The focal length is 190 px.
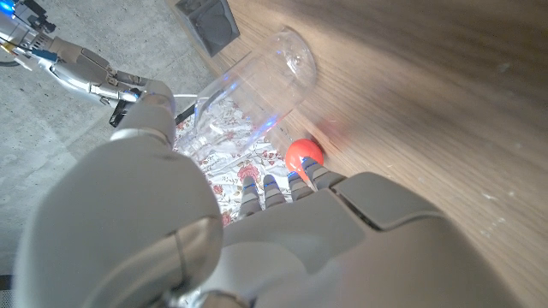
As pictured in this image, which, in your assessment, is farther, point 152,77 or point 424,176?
point 152,77

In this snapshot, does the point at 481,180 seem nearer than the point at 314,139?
Yes

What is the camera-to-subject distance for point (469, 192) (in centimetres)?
11.8

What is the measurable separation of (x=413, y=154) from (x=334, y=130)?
90 mm

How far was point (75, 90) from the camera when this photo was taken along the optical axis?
0.341 meters

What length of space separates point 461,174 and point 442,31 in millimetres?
80

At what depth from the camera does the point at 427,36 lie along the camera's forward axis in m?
0.085

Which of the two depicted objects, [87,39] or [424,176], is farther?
[87,39]

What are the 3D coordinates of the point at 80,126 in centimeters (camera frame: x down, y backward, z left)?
(-13.1, -84.8, 83.9)

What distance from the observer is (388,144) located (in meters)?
0.154

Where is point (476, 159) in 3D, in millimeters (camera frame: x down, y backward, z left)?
(1, -101, -109)

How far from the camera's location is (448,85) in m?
0.091

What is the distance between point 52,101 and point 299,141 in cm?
101.6

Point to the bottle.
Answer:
(256, 90)

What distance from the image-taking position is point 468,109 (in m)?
0.090

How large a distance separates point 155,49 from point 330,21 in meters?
0.957

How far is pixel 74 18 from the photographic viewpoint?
649 mm

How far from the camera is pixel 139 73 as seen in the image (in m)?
0.854
